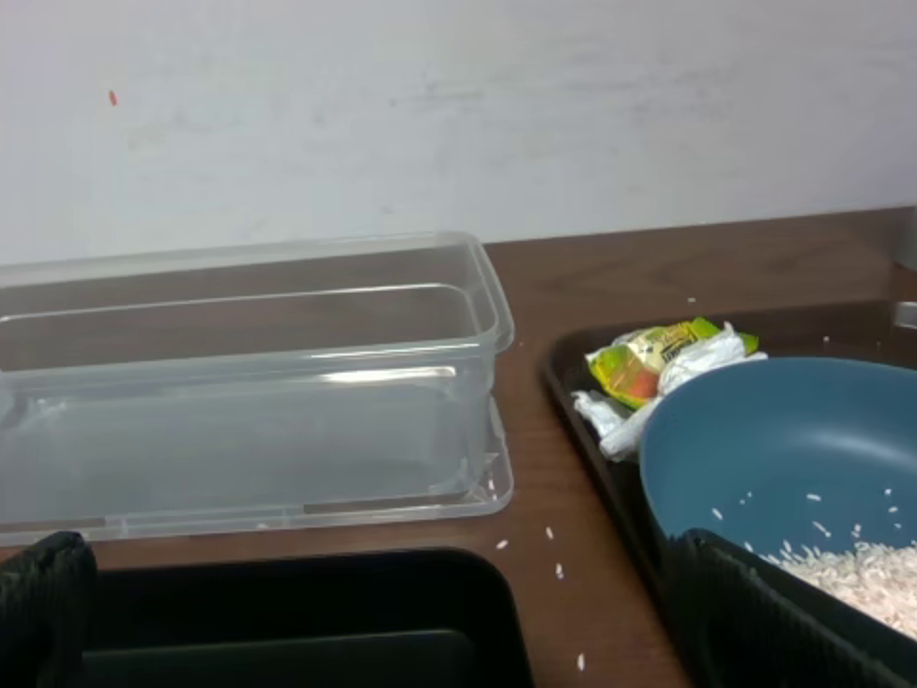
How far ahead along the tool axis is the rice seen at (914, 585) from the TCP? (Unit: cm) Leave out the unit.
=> 11.5
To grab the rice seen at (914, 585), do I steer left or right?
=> right
